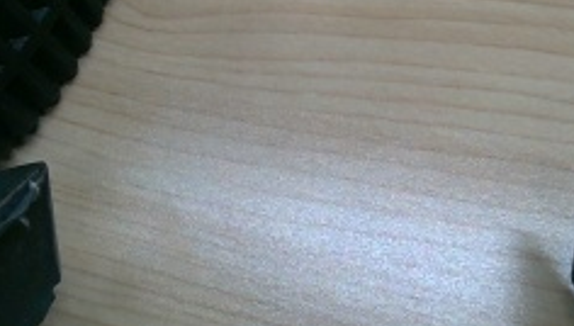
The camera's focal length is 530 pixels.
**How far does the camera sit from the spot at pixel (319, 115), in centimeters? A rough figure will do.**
12 cm

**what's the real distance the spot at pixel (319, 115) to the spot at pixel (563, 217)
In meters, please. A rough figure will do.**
0.06 m

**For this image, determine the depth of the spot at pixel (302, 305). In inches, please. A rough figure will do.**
4 in

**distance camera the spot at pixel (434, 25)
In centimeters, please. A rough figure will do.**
13 cm

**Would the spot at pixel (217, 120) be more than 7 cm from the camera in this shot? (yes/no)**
yes

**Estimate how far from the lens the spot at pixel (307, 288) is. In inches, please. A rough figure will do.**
4 in

